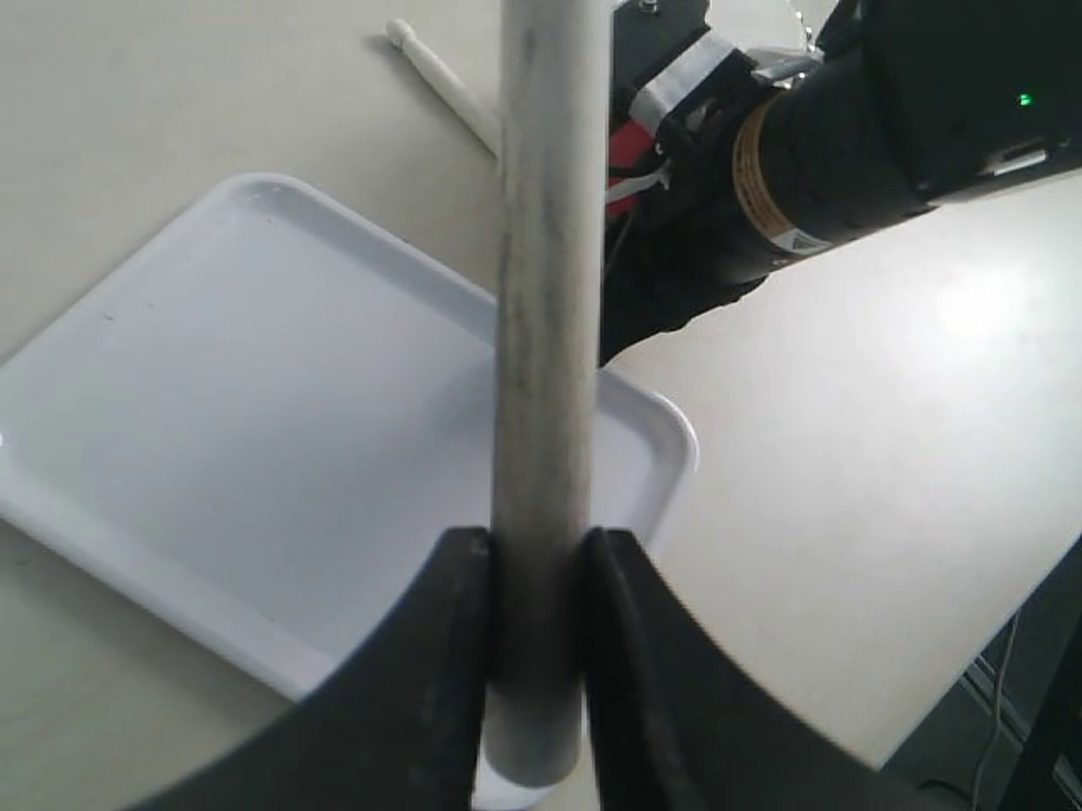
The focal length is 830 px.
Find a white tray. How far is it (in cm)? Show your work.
Location: (245, 431)
Endpoints: (143, 603), (379, 229)
Apparent span = √((379 − 143)² + (603 − 229)²) = 442 px
True span ≈ 19.5 cm
Distance = focal length × true span / apparent span = 830 × 19.5 / 442 = 36.6 cm
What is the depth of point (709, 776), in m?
0.063
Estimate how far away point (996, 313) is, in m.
0.496
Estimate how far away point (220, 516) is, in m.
0.326
